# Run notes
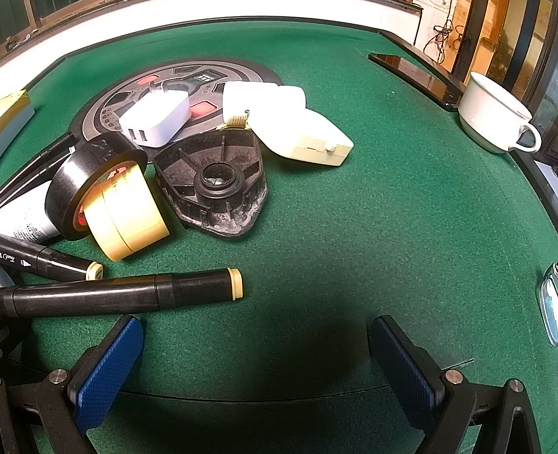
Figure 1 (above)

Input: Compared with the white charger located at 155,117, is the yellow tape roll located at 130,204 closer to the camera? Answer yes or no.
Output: yes
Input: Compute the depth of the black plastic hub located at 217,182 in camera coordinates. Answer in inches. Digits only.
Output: 4.8
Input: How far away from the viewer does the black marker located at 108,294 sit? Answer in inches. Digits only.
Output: 3.7
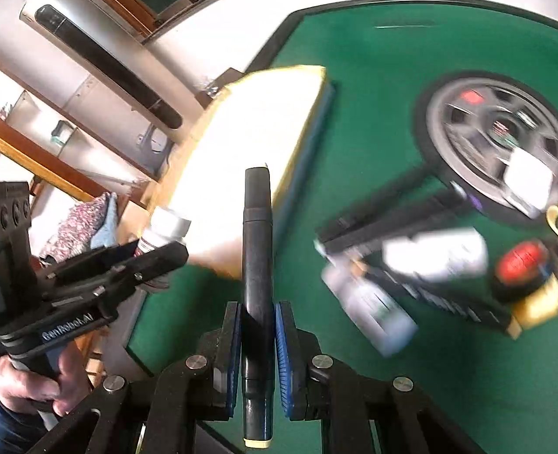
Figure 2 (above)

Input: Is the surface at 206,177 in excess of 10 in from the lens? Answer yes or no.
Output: yes
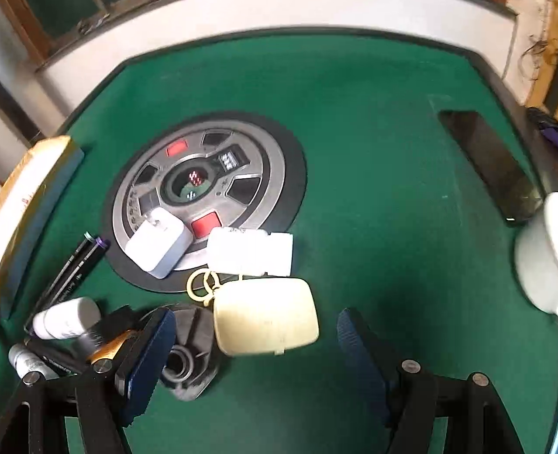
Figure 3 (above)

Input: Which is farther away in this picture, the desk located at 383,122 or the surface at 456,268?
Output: desk located at 383,122
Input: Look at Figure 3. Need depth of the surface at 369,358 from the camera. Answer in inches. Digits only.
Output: 3.0
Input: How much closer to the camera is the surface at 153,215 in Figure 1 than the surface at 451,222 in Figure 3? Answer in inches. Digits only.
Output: 3.1
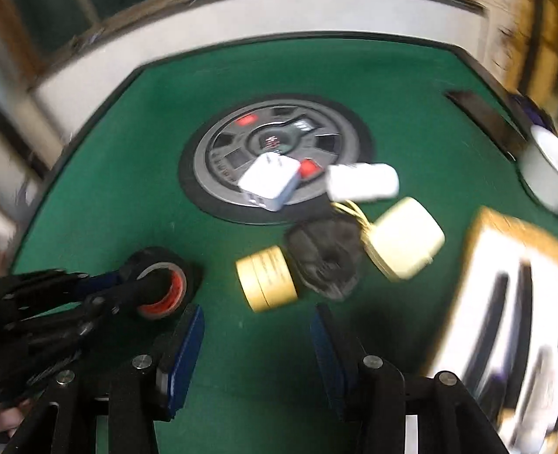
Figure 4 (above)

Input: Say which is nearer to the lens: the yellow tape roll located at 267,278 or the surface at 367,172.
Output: yellow tape roll located at 267,278
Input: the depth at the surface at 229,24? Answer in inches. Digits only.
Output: 39.1
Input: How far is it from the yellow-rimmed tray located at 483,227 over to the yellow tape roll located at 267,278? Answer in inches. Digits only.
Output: 7.5
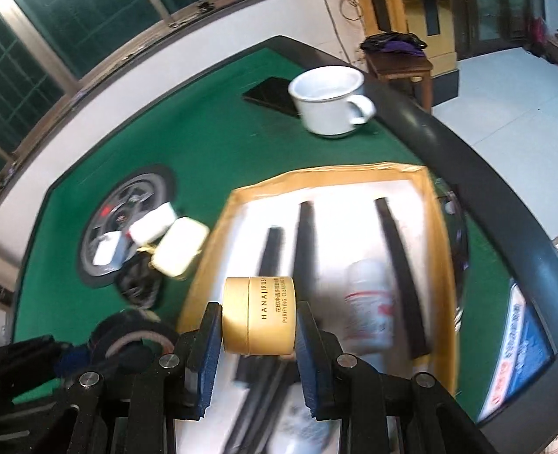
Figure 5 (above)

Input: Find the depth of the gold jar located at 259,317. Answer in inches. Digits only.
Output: 4.4
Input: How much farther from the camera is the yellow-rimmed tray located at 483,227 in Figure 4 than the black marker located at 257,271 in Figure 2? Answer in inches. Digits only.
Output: 2.6
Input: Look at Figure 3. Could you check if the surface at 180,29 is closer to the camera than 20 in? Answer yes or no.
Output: no
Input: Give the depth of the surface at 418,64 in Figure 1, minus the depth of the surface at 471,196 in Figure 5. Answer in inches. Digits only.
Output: 5.8
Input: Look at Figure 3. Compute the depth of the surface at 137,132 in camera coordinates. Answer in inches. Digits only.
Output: 12.3
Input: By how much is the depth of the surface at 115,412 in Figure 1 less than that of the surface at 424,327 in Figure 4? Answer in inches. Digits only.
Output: 3.8
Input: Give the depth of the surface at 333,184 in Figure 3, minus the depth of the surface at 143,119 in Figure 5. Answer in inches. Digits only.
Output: -14.9
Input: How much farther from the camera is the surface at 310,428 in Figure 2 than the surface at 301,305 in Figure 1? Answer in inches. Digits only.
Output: 1.7
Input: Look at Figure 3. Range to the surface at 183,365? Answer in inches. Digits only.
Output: 5.4
